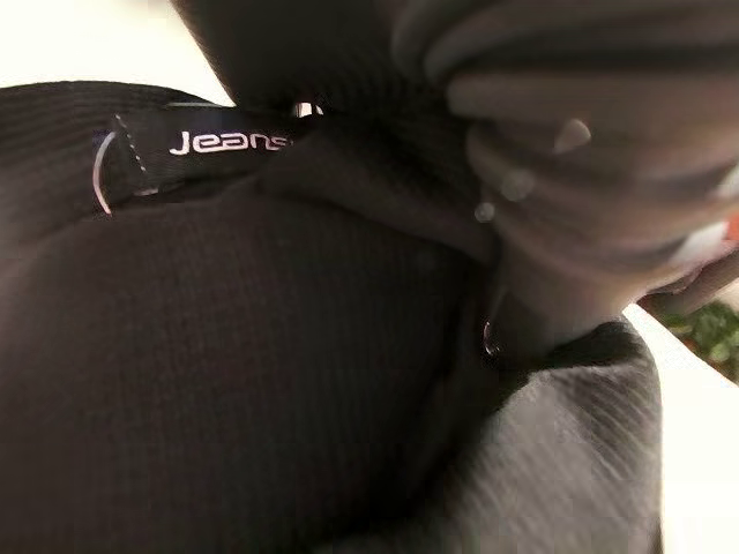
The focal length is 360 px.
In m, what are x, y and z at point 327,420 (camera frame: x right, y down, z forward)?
(-0.013, 0.033, 0.096)

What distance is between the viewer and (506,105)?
0.217 ft

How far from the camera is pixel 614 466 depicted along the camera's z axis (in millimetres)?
79

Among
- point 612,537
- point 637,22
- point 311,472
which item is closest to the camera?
point 637,22

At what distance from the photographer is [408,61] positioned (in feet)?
0.228

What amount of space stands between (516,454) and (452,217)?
0.188ft

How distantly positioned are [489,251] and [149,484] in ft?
0.325

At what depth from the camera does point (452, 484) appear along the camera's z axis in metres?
0.076

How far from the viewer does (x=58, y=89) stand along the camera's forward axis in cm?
10.5

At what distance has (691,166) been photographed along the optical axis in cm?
6.1

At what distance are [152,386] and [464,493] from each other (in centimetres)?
7.7

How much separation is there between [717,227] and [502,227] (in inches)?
1.58

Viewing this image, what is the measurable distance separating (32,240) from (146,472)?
0.254 feet

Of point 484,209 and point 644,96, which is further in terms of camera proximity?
point 484,209

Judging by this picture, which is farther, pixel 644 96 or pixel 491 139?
pixel 491 139

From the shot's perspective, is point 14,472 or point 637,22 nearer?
point 637,22

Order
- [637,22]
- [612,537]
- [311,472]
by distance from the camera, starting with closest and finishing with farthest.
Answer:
[637,22]
[612,537]
[311,472]

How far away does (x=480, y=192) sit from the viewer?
9.0 cm

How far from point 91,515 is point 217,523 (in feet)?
0.094

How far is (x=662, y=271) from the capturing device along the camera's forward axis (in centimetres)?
7.8

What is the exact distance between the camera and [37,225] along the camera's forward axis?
103mm

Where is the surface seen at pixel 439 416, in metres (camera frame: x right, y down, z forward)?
(0.016, 0.030, 0.090)

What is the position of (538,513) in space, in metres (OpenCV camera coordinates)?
(0.035, 0.047, 0.080)
